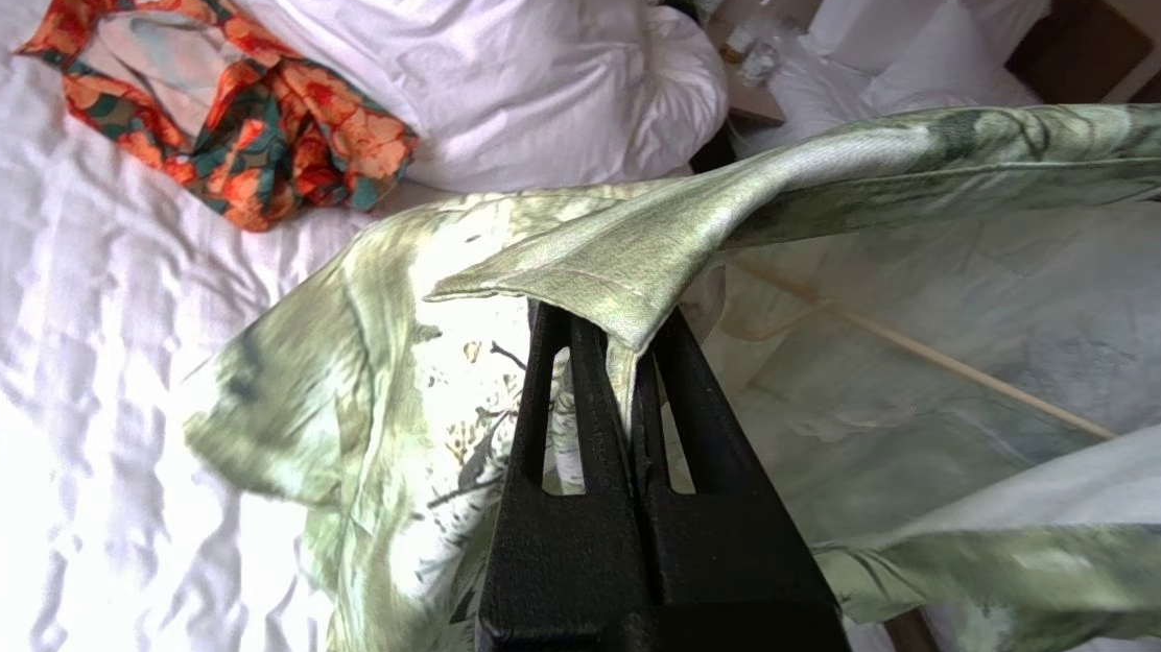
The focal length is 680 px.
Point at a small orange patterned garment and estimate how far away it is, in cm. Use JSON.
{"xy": [229, 112], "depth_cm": 75.6}
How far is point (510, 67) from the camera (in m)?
0.876
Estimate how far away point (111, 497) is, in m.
0.568
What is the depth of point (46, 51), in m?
0.777
